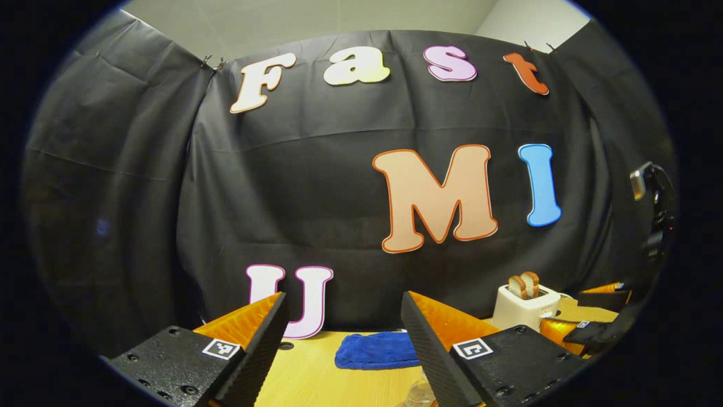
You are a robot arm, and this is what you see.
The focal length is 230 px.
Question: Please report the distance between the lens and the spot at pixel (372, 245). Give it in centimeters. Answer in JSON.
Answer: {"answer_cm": 58.9}

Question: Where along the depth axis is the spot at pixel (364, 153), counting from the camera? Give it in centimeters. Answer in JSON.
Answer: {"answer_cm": 60.9}

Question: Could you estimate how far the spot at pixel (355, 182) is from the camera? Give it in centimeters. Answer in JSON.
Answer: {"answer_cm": 60.1}

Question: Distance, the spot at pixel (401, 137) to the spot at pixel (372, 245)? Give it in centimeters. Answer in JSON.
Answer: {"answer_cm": 35.5}

